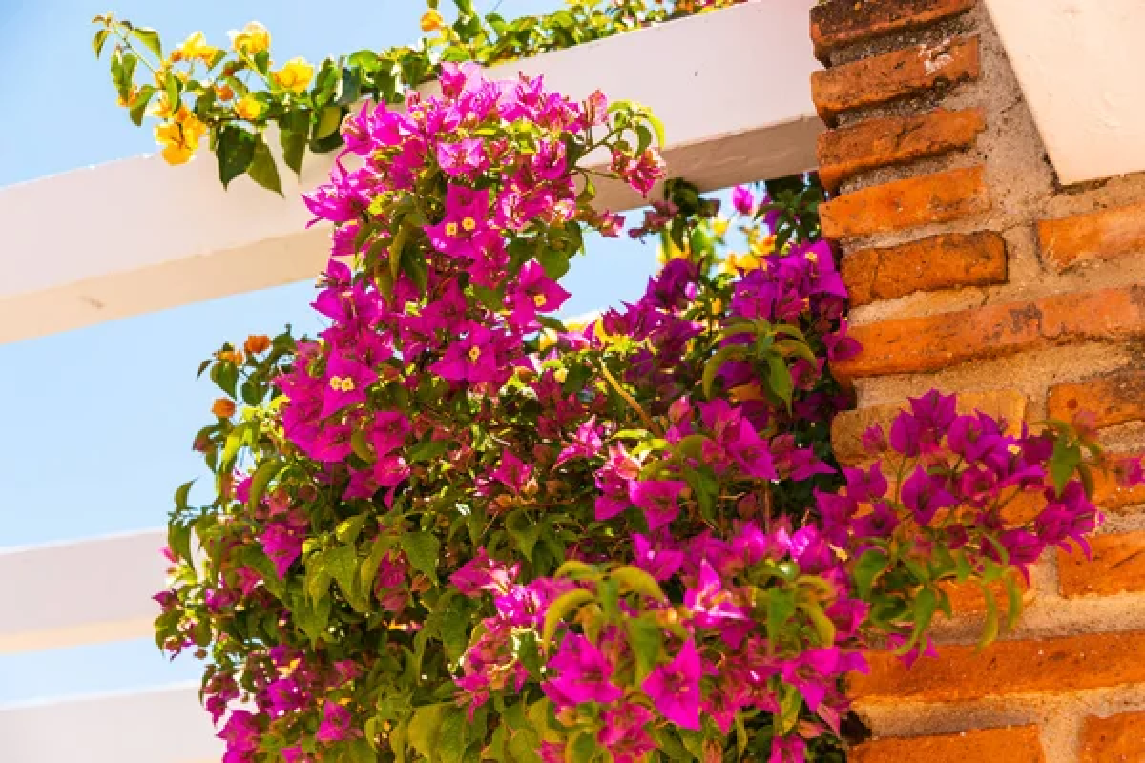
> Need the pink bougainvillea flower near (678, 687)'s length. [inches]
approx. 1.7in
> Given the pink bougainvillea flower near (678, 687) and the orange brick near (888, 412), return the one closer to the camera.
the pink bougainvillea flower
